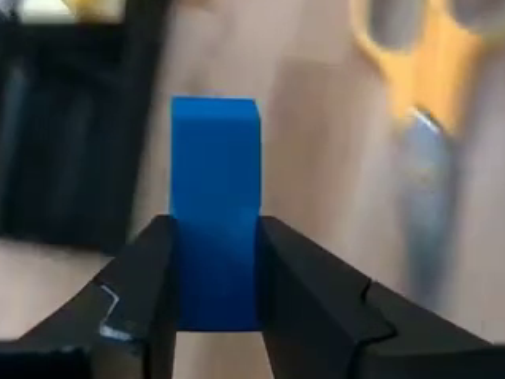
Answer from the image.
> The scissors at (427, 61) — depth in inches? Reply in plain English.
Looks like 8.4 inches.
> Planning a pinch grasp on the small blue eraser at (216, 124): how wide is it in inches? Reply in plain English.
0.7 inches or so.
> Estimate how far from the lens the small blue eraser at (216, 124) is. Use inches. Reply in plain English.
About 4.0 inches.
